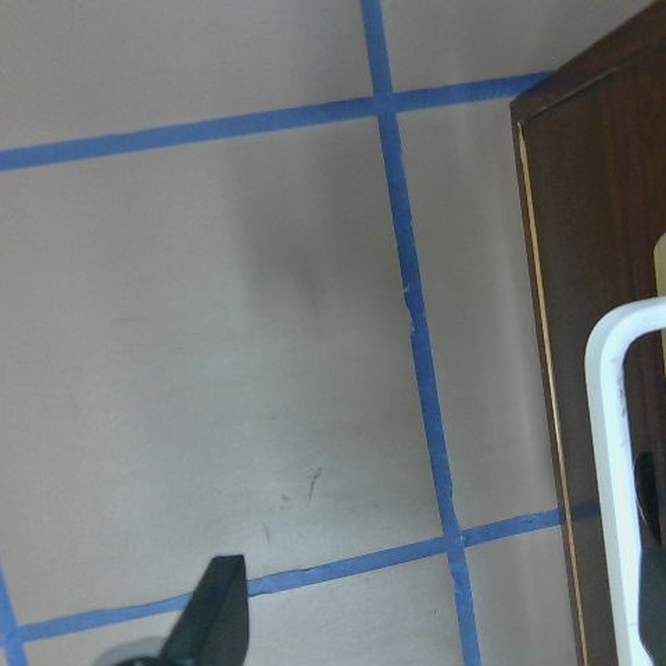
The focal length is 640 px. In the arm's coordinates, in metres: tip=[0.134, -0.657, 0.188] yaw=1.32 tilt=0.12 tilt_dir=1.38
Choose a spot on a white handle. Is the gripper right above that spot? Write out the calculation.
White handle: at (623, 459)
Where the gripper would land: (373, 405)
Offset right in the image ~ 0.069 m
Offset up in the image ~ 0.010 m (measured parallel to the ground, though from here the point appears below the landing spot)
Image right, in the arm's axes = (cos(yaw), sin(yaw)) = (cos(1.32), sin(1.32)) = (0.248, 0.969)
Image up, in the arm's axes = (-sin(yaw), cos(yaw)) = (-0.969, 0.248)
Move = offset right * image right + offset up * image up = 0.069 * (0.248, 0.969) + 0.010 * (-0.969, 0.248) = (0.007, 0.069) m
New position = tip + move = (0.134, -0.657) + (0.007, 0.069) = (0.141, -0.588) m
Distance to move = sqrt(0.007**2 + 0.069**2) = 0.069 m
Lined up (within 0.02 m)? 0.069 >= 0.02, so no
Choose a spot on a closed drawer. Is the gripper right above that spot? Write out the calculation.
Closed drawer: at (593, 210)
Where the gripper would land: (373, 405)
Offset right in the image ~ 0.083 m
Offset up in the image ~ 0.096 m
Image right, in the arm's axes = (cos(yaw), sin(yaw)) = (cos(1.32), sin(1.32)) = (0.248, 0.969)
Image up, in the arm's axes = (-sin(yaw), cos(yaw)) = (-0.969, 0.248)
Move = offset right * image right + offset up * image up = 0.083 * (0.248, 0.969) + 0.096 * (-0.969, 0.248) = (-0.072, 0.104) m
New position = tip + move = (0.134, -0.657) + (-0.072, 0.104) = (0.062, -0.553) m
Distance to move = sqrt((-0.072)**2 + 0.104**2) = 0.126 m
Lined up (within 0.02 m)? 0.126 >= 0.02, so no
